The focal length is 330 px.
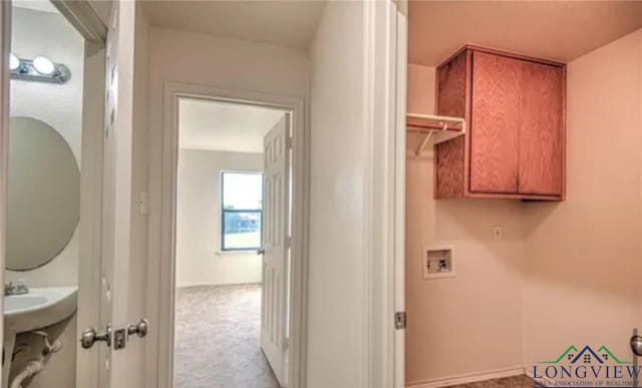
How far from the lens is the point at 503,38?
1.97 m

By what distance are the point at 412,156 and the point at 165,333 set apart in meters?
1.93

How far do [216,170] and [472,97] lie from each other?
4.48 meters

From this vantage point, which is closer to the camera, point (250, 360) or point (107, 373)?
point (107, 373)

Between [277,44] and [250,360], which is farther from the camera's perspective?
[250,360]

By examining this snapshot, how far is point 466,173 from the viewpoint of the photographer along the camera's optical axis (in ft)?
6.77

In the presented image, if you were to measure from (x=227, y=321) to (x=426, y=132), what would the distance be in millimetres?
3038

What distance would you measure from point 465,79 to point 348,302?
1.60 meters

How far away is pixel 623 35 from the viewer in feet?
6.30

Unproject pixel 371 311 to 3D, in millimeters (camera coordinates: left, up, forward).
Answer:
(-181, -420, 1188)

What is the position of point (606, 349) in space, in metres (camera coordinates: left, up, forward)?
(-1.72, -0.94, 2.00)

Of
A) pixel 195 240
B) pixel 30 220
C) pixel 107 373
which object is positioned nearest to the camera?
pixel 107 373

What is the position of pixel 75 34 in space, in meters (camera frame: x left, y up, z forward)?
(1.38, 0.90, 1.87)

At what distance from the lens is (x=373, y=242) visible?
1197 millimetres

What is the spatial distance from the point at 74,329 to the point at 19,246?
541 millimetres

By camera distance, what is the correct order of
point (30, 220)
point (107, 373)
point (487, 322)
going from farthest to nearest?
1. point (487, 322)
2. point (30, 220)
3. point (107, 373)

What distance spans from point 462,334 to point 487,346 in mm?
234

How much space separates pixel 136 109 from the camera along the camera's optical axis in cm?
165

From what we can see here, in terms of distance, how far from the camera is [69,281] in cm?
183

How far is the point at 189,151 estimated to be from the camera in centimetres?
547

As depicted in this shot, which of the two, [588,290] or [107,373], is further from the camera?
[588,290]

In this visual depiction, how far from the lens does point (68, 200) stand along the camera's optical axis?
187 cm

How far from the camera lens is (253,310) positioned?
14.0 ft
